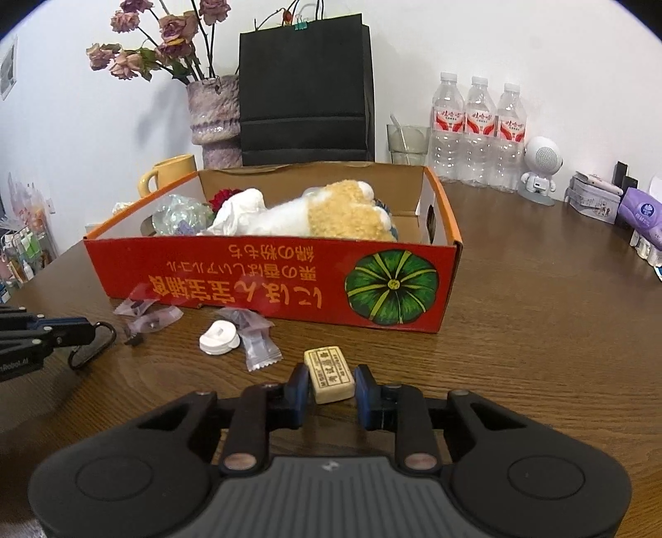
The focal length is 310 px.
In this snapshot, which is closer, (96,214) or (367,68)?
(367,68)

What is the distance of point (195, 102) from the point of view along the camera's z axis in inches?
19.83

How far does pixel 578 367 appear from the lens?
0.171m

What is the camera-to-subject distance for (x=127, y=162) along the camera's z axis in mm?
779

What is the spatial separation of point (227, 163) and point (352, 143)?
286 mm

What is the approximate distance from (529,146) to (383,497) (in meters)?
0.632

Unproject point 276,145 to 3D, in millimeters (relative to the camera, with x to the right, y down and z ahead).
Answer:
(-107, -293, 534)

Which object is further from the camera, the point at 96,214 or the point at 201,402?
the point at 96,214

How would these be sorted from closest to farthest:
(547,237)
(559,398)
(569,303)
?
(559,398), (569,303), (547,237)

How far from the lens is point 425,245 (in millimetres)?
170

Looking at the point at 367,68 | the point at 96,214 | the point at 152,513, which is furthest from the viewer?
the point at 96,214

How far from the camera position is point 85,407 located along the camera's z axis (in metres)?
0.158

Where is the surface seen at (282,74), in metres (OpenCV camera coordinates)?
(-0.091, -0.410, 0.452)

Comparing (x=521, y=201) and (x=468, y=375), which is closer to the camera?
(x=468, y=375)

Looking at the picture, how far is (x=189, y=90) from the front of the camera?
491mm

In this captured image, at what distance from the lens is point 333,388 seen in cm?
14.4

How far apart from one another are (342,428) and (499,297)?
0.182 metres

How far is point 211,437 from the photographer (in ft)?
0.251

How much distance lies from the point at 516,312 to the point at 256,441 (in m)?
0.240

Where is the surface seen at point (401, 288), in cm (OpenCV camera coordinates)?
(4.4, -0.6, 19.1)

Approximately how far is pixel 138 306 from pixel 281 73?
1.566ft

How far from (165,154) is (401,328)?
86.7cm

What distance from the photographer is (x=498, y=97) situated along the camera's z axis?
1.459ft
